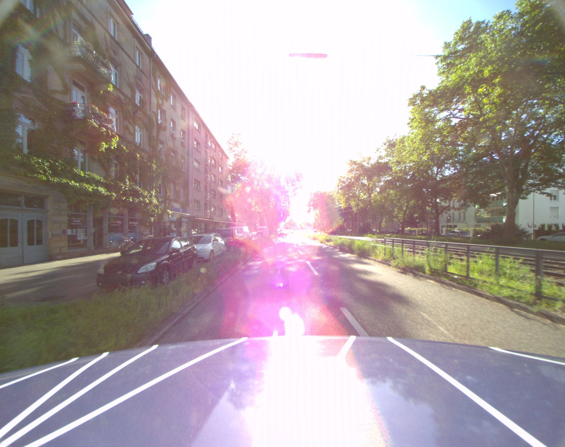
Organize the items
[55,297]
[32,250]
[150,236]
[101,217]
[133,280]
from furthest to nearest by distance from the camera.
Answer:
[150,236]
[101,217]
[32,250]
[55,297]
[133,280]

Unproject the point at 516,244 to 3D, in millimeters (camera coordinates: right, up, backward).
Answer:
(20407, -1836, -18318)

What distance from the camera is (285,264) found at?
10696mm

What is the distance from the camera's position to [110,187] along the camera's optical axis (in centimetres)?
1459

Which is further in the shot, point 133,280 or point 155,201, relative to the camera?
point 155,201

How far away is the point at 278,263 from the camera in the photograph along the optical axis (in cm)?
1060

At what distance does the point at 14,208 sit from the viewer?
1138 centimetres

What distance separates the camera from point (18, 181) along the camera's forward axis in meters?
9.57

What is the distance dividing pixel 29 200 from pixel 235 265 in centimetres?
1213

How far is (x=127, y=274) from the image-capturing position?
18.3 ft

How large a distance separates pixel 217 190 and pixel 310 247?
25.8m

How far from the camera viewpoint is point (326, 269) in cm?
912

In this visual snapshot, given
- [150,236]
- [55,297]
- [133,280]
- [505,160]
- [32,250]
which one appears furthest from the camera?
[505,160]

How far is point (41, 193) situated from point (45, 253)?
10.0 feet

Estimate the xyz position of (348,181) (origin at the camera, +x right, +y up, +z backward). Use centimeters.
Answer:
(1507, 949, -4798)

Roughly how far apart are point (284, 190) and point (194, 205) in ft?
49.7

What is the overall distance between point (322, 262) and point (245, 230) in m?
12.7

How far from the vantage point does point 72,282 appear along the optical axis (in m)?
7.54

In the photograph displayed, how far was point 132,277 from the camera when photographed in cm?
563

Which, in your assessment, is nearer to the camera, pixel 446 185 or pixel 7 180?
pixel 7 180

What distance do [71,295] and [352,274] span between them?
9132 mm

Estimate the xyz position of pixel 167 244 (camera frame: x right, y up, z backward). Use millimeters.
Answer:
(-4632, -839, -8450)

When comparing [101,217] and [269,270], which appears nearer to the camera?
[269,270]
